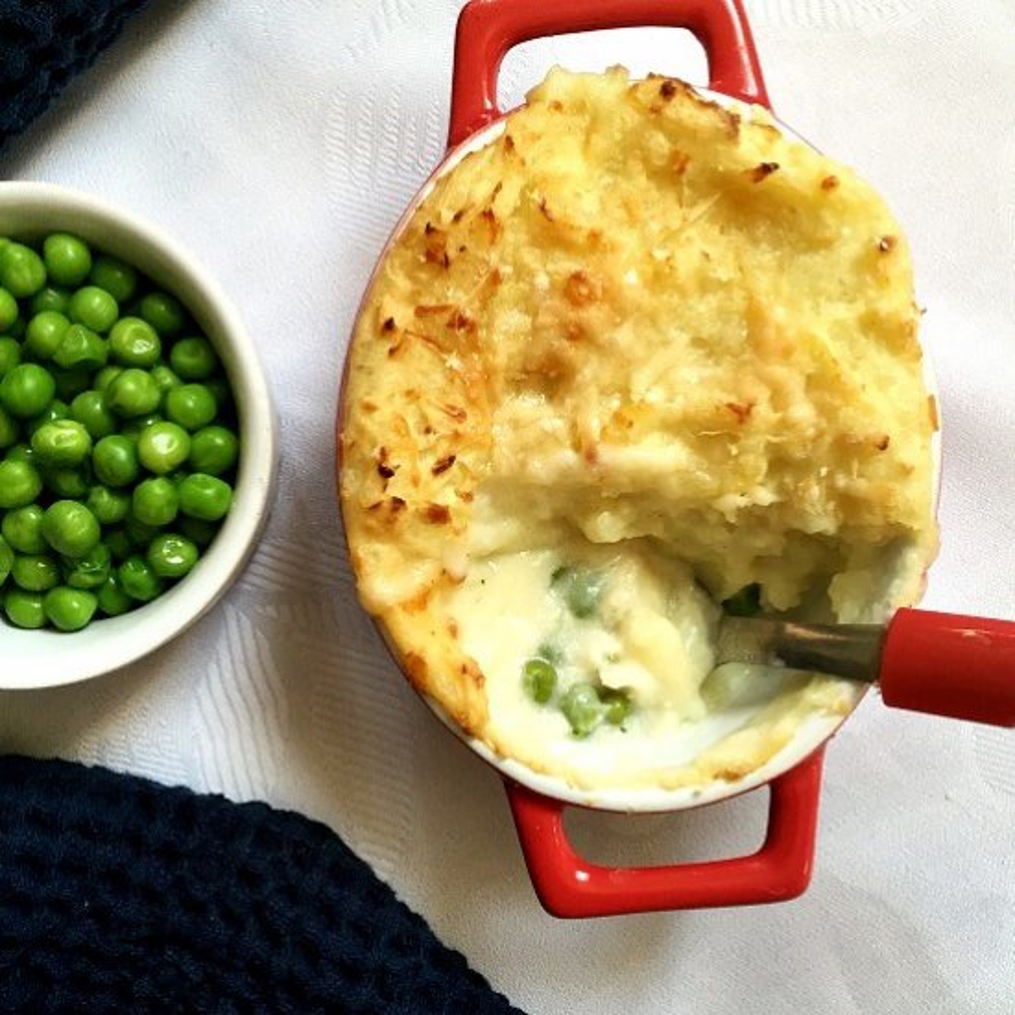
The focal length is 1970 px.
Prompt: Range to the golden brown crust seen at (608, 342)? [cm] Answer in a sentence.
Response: The camera is 34.6cm from the golden brown crust seen at (608, 342).

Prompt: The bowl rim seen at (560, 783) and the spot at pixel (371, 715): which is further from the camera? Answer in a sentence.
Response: My answer is the spot at pixel (371, 715).

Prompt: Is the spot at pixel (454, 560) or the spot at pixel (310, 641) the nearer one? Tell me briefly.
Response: The spot at pixel (454, 560), I think.

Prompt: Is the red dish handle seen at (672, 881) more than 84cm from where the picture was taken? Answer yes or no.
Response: no

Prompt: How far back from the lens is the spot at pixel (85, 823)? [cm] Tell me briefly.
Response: 41.2cm or so.

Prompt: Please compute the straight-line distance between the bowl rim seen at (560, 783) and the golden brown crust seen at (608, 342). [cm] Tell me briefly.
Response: Approximately 8.1cm.

